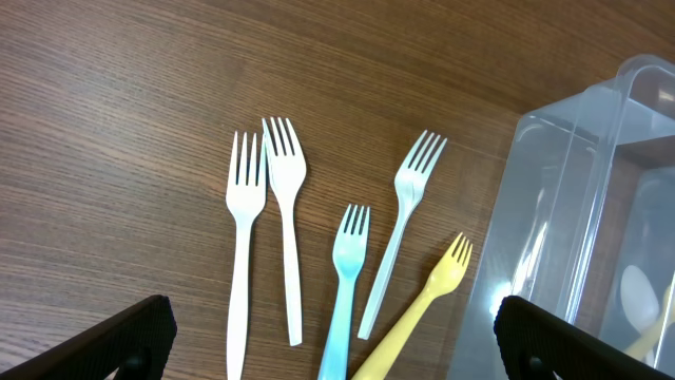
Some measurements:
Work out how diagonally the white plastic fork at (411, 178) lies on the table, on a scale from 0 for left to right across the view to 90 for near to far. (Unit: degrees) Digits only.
66

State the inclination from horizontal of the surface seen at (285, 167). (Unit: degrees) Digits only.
4

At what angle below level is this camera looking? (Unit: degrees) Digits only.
76

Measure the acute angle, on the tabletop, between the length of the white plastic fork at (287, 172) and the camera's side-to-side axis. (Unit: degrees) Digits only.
83

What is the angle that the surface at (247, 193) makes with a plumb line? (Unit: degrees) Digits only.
87

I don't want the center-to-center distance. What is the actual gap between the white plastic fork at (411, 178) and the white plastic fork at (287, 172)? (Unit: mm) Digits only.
43

